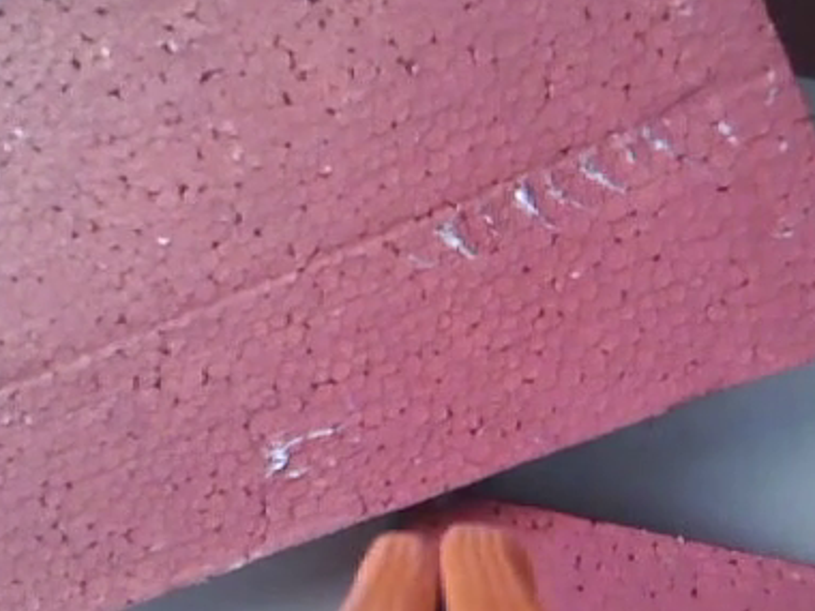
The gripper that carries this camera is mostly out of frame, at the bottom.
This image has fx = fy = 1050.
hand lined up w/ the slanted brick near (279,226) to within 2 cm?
No.
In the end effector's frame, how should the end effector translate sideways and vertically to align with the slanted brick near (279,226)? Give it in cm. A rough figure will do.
3 cm to the left and 2 cm up.
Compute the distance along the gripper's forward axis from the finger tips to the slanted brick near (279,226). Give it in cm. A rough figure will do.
9 cm.
